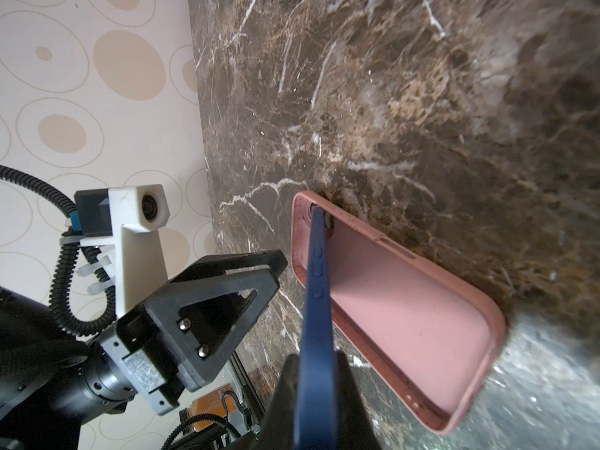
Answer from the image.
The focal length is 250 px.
(1) Camera-to-pink case near 406,311 range? Tell me briefly.
Solution: 13.1 cm from the camera.
(2) How much more depth does the spot at 29,110 have than the spot at 576,274? Tell me briefly.
Solution: The spot at 29,110 is 35.5 cm farther back.
(3) How far is the spot at 158,262 from me, looking through this camera? Tell me briefly.
Solution: I'd say 21.4 cm.
(4) Which is nearer to the camera, would you say: the spot at 467,246 or the spot at 301,383? Tell me briefly.
Solution: Closer: the spot at 301,383
